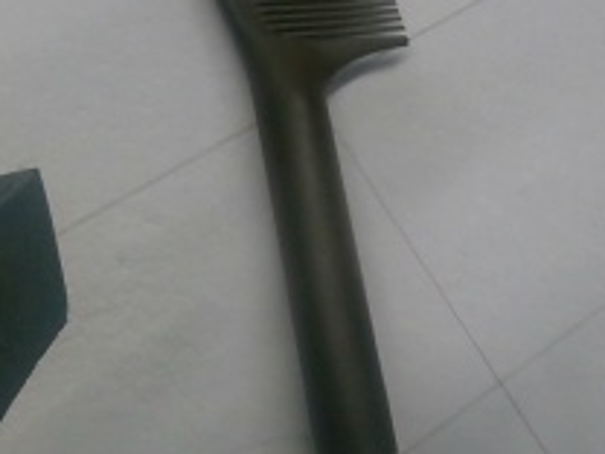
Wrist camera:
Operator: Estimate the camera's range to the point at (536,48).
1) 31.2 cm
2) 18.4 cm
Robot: 2) 18.4 cm
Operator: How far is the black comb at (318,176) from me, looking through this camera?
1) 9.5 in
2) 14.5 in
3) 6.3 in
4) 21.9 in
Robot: 3) 6.3 in
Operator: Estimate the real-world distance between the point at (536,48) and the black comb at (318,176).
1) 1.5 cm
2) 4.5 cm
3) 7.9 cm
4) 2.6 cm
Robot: 3) 7.9 cm
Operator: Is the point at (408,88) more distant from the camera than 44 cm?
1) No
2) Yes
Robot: 1) No
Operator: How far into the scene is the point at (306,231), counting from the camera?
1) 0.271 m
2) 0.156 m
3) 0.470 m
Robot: 2) 0.156 m
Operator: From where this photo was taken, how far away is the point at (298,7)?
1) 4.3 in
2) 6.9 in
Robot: 2) 6.9 in
